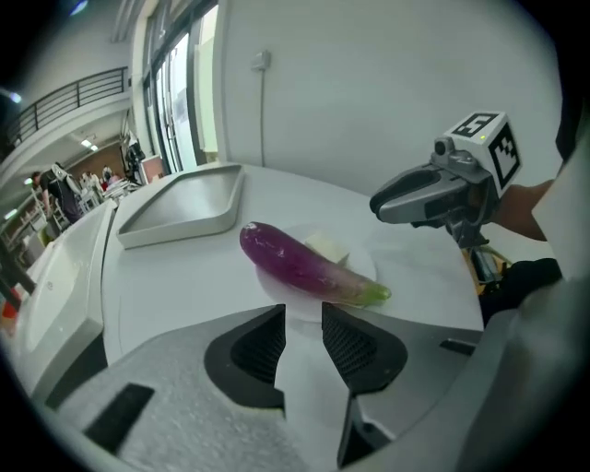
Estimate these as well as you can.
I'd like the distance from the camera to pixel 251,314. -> It's about 0.084m away.
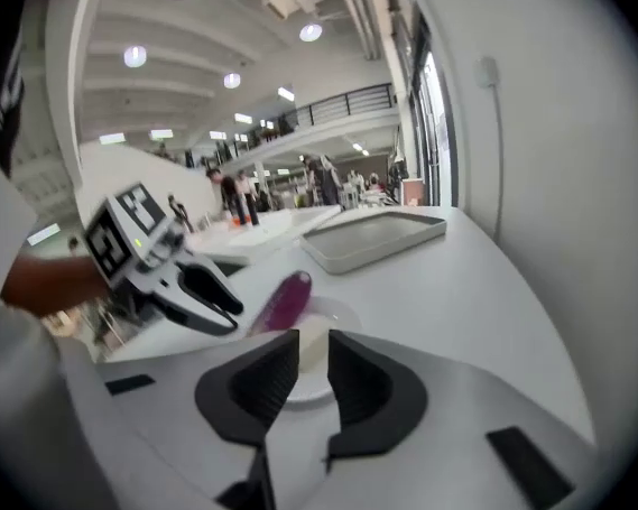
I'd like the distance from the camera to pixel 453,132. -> It's about 1.178m away.
